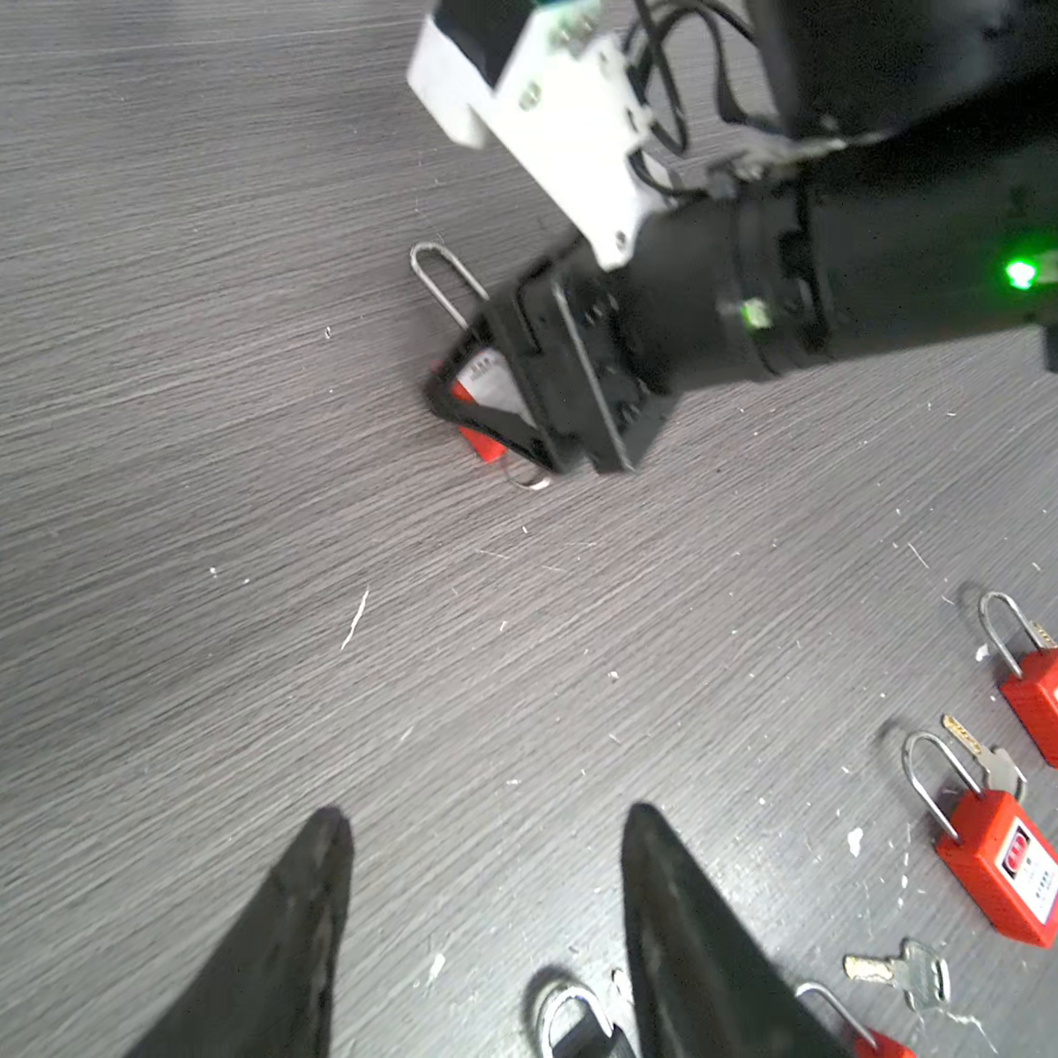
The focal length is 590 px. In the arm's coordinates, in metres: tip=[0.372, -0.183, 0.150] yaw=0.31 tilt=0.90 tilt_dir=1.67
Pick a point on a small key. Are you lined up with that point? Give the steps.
Small key: at (996, 762)
Spot straight below the gripper: (376, 808)
Offset right in the picture: about 0.313 m
Offset up in the picture: about 0.014 m
Picture right, in the arm's axes = (cos(yaw), sin(yaw)) = (cos(0.31), sin(0.31)) = (0.952, 0.305)
Picture up, in the arm's axes = (-sin(yaw), cos(yaw)) = (-0.305, 0.952)
Move = offset right * picture right + offset up * picture up = 0.313 * (0.952, 0.305) + 0.014 * (-0.305, 0.952) = (0.294, 0.109) m
Target = tip + move = (0.372, -0.183) + (0.294, 0.109) = (0.666, -0.074) m
Length of the move = sqrt(0.294^2 + 0.109^2) = 0.314 m
Lined up (within 0.02 m)? 0.314 >= 0.02, so no
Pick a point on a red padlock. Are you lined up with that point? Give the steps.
Red padlock: at (1054, 696)
Spot straight below the gripper: (376, 808)
Offset right in the picture: about 0.340 m
Offset up in the picture: about 0.042 m
Picture right, in the arm's axes = (cos(yaw), sin(yaw)) = (cos(0.31), sin(0.31)) = (0.952, 0.305)
Picture up, in the arm's axes = (-sin(yaw), cos(yaw)) = (-0.305, 0.952)
Move = offset right * picture right + offset up * picture up = 0.340 * (0.952, 0.305) + 0.042 * (-0.305, 0.952) = (0.311, 0.144) m
Target = tip + move = (0.372, -0.183) + (0.311, 0.144) = (0.683, -0.039) m
Length of the move = sqrt(0.311^2 + 0.144^2) = 0.343 m
Lined up (within 0.02 m)? 0.343 >= 0.02, so no
